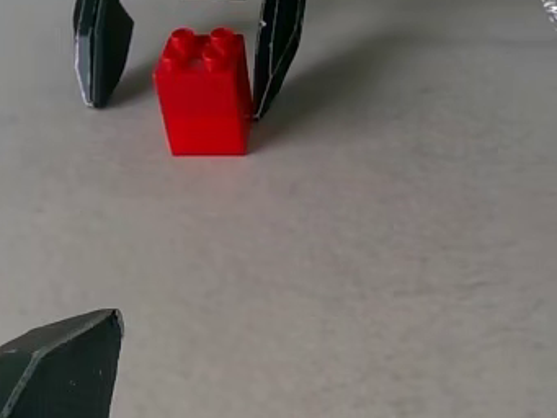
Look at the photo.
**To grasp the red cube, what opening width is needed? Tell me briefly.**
Close to 0.035 m.

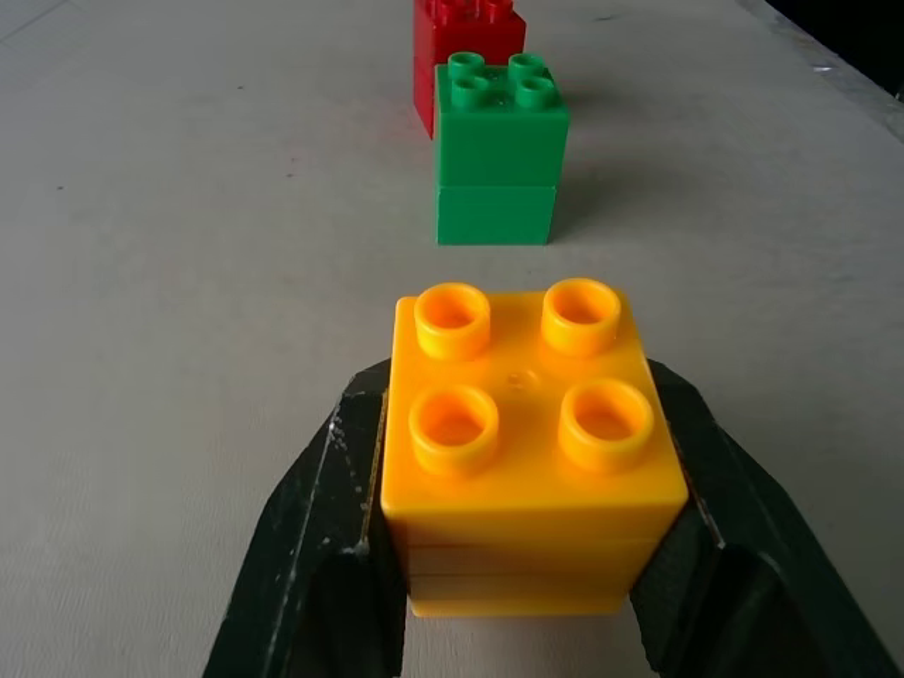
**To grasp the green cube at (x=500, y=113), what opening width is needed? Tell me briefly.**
Close to 0.032 m.

